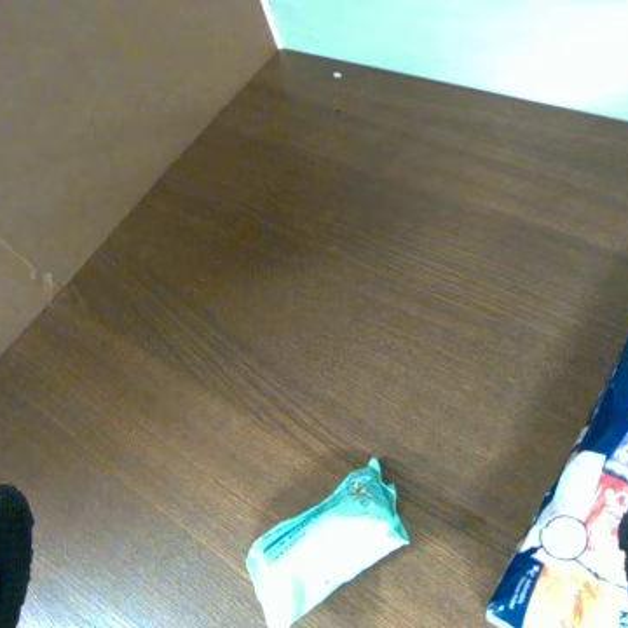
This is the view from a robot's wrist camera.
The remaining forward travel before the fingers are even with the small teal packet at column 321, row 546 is 19.2cm.
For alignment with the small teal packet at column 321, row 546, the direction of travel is left.
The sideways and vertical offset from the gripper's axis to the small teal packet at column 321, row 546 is 1.7cm to the left and 22.3cm down.
